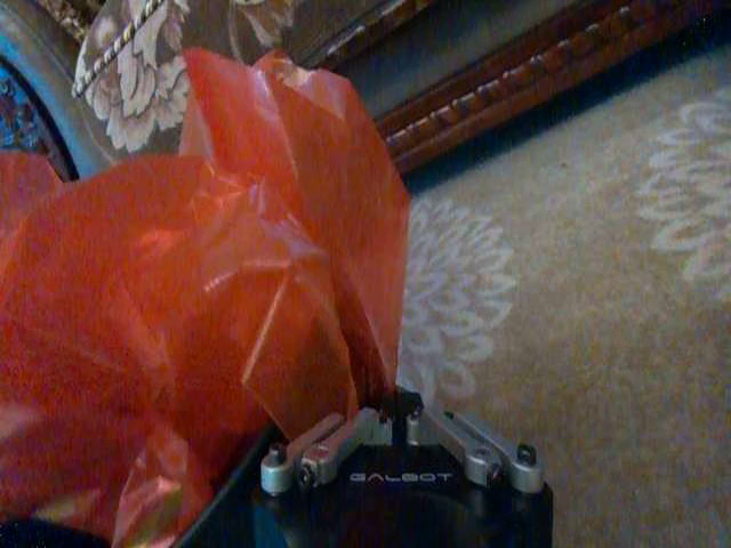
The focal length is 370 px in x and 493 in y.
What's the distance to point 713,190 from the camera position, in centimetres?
Roughly 44.2 cm from the viewpoint.
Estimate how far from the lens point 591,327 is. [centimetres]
41.2 cm, roughly.
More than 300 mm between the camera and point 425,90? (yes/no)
Yes
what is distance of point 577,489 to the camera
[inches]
About 12.9 in from the camera.
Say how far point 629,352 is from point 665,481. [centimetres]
It's about 10.3 cm.
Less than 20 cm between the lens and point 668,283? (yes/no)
No
